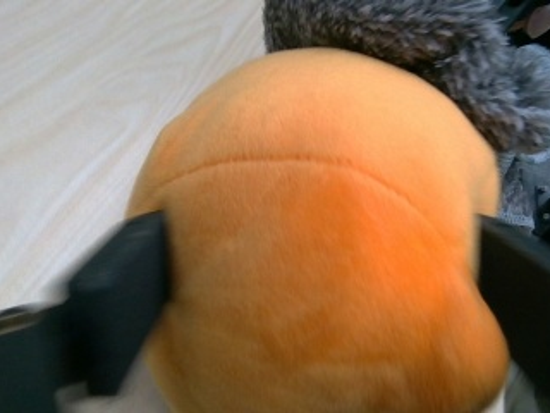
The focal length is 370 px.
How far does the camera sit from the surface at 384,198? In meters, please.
0.074

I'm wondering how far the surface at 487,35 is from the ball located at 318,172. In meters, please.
0.073

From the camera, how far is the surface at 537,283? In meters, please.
0.068

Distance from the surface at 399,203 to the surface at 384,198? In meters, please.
0.003

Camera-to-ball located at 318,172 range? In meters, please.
0.076

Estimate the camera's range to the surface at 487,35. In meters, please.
0.105

